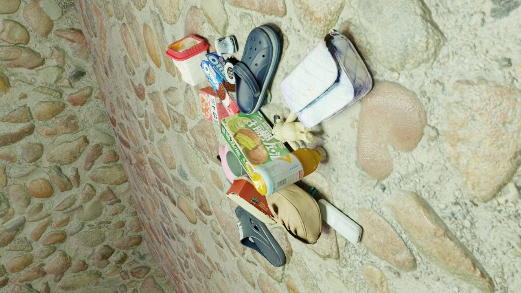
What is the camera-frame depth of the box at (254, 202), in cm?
112.1
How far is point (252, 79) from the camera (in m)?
0.994
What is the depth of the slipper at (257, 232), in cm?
130.4
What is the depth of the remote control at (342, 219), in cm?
92.7
